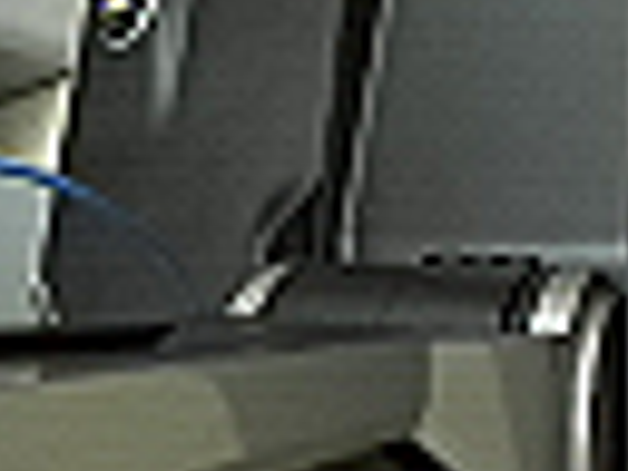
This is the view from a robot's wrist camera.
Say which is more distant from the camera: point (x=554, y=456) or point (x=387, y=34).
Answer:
point (x=387, y=34)
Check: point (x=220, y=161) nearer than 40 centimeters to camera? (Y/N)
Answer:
N
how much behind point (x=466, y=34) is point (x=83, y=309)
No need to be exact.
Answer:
9 centimeters
